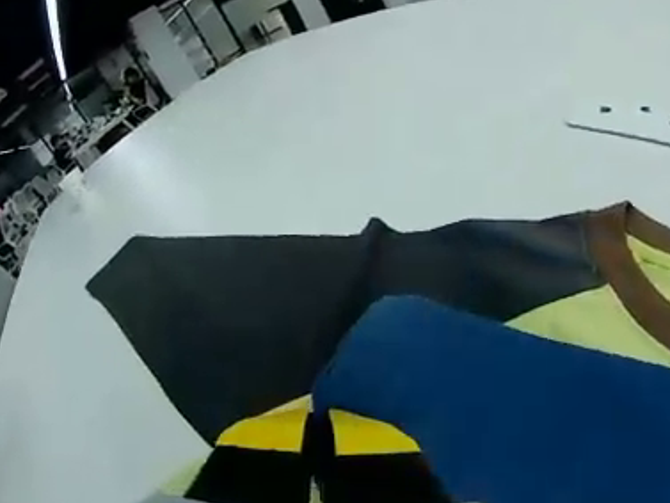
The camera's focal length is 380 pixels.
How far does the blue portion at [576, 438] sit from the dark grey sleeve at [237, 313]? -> 18.8cm
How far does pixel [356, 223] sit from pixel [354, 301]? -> 6.5cm
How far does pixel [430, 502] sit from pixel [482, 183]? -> 18.9cm
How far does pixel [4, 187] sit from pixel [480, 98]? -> 624.9cm
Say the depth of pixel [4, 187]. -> 391.2cm
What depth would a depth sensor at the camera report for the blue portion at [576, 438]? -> 9.1cm
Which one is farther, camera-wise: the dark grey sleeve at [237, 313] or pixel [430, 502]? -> the dark grey sleeve at [237, 313]
